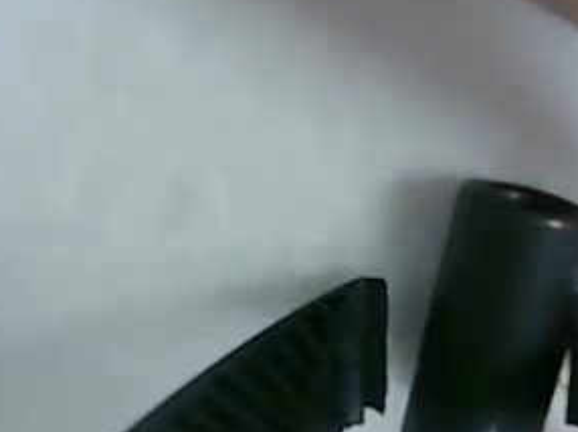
Camera-to-spot at [87, 65] range? A rough figure will do. Spell it out.
twelve centimetres

Camera-to-sleeve at [504, 305] range? A rough figure will do. Spell it out.
ten centimetres

Camera-to-spot at [453, 132] range? A rough figure will do. Spell it out.
eleven centimetres

